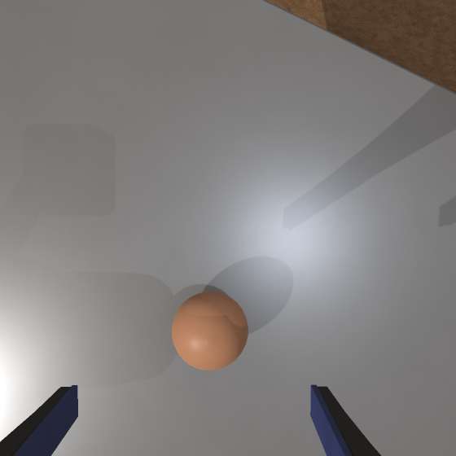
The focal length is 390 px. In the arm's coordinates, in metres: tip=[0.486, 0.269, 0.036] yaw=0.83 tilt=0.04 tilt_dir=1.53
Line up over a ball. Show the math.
Ball: pixel (209, 331)
Where the gripper would land: (199, 347)
Error right in the picture ≈ 0.005 m
Error up in the picture ≈ 0.008 m
Picture right, in the arm's axes = (cos(yaw), sin(yaw)) = (cos(0.83), sin(0.83)) = (0.675, 0.738)
Picture up, in the arm's axes = (-sin(yaw), cos(yaw)) = (-0.738, 0.675)
Move = error right × picture right + error up × picture up = 0.005 × (0.675, 0.738) + 0.008 × (-0.738, 0.675) = (-0.003, 0.009) m
New position = tip + move = (0.486, 0.269) + (-0.003, 0.009) = (0.483, 0.278) m
Distance to move = √((-0.003)² + 0.009²) = 0.009 m
Lined up already (within 0.02 m)? 0.009 < 0.02, so yes
